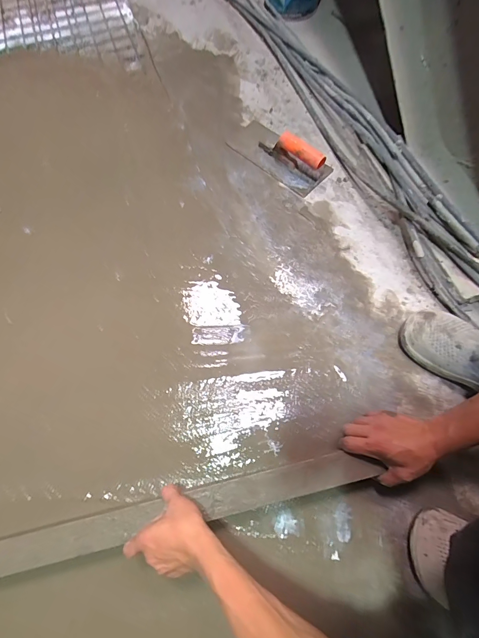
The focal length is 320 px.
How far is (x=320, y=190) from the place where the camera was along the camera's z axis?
734 mm

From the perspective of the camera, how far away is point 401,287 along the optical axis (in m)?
0.640

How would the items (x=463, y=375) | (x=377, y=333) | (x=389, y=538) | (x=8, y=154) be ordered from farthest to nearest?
(x=8, y=154) → (x=377, y=333) → (x=463, y=375) → (x=389, y=538)

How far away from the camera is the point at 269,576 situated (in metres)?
0.465

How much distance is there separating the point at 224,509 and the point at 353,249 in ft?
1.747

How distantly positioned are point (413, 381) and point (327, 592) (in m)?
0.350

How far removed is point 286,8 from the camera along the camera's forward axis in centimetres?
97.4

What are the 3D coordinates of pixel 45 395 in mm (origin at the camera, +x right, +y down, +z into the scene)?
(-348, 137, 578)

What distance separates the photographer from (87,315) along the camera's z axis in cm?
63.0

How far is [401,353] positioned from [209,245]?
430 mm

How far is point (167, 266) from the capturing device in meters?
0.668

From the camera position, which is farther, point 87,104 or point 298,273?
point 87,104

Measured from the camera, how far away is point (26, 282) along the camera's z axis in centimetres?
67.0

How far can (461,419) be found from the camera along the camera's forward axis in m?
0.422

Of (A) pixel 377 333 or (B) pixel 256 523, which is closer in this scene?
(B) pixel 256 523

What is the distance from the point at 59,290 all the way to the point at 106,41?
87.6 cm

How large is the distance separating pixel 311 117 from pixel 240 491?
86.2 cm

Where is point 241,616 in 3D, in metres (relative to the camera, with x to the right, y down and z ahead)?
(0.002, 0.296, 0.320)

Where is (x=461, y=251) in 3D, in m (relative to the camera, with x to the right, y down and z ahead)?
(0.404, -0.122, 0.586)

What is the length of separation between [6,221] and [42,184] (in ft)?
0.388

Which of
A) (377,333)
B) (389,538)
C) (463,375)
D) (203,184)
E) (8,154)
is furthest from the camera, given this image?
(8,154)

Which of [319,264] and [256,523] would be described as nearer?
[256,523]

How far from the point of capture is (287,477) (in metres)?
0.470
